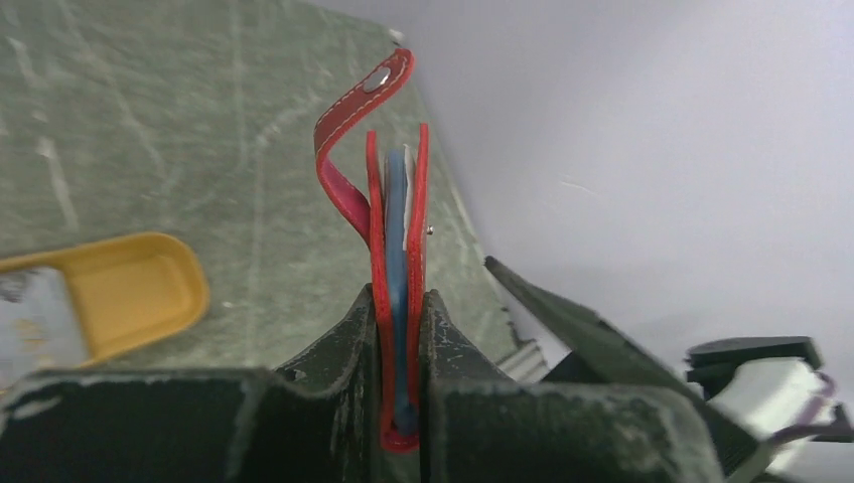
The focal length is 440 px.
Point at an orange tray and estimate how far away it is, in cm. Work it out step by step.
Location: (134, 276)
Edge pixels: (97, 242), (118, 353)
Span in the image = sqrt((118 - 97)^2 + (353 - 242)^2) = 113 px
Real span: about 10.6 cm
Distance from the camera = focal length * real span / span in the image = 440 * 10.6 / 113 = 41.3 cm
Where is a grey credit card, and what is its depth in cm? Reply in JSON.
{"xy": [42, 341], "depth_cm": 35.0}
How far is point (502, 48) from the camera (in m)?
0.806
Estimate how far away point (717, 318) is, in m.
0.648
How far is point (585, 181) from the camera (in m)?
0.744
